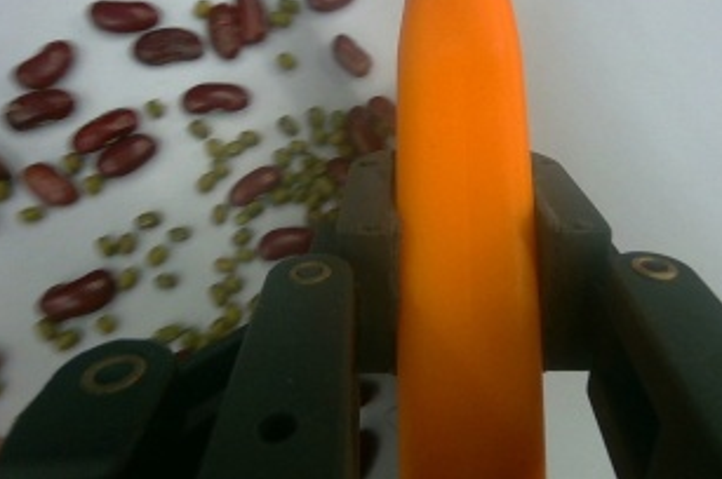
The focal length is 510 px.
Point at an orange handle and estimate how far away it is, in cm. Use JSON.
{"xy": [466, 334], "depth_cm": 6.9}
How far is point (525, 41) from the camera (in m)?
0.167
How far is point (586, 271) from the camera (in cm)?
7.3
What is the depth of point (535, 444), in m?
0.070
